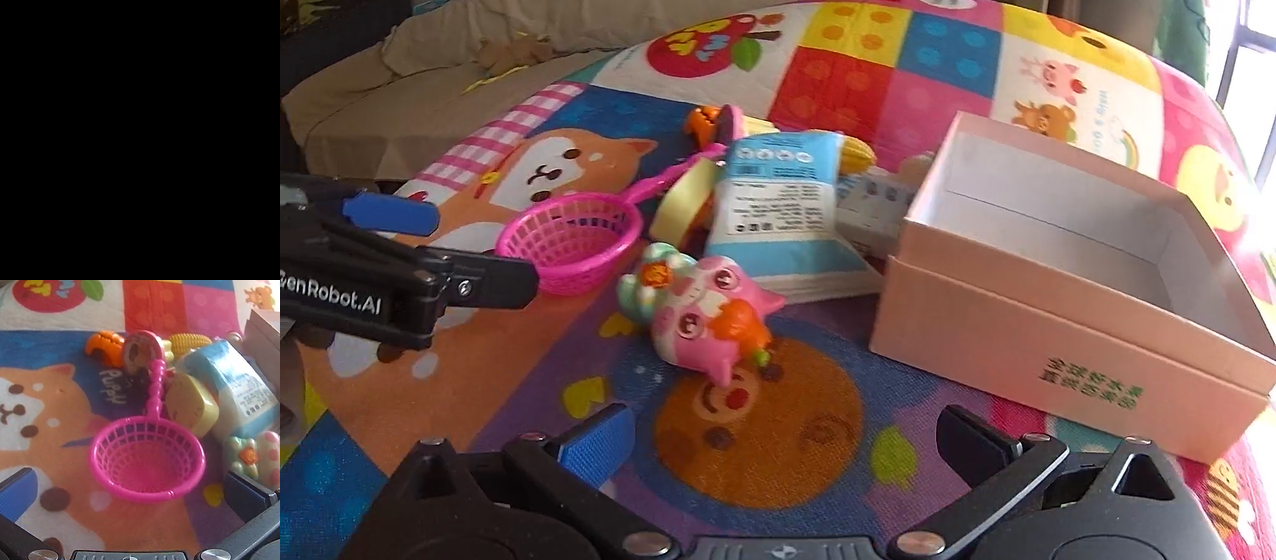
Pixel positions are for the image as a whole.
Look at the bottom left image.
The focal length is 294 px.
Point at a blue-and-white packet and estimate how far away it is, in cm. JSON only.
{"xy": [238, 389], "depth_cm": 24.1}
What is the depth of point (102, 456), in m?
0.212
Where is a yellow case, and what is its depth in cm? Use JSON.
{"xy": [190, 407], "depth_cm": 23.5}
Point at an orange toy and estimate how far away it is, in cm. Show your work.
Location: (103, 342)
Edges: (102, 362), (110, 331)
Apparent size = √((110 − 102)² + (362 − 331)²) = 32 px
Actual size ≈ 3.9 cm
Depth = focal length × actual size / apparent size = 294 × 3.9 / 32 = 35.8 cm
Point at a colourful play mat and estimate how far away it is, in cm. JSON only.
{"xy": [34, 393], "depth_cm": 29.9}
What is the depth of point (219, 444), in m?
0.250
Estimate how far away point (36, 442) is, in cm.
24.7
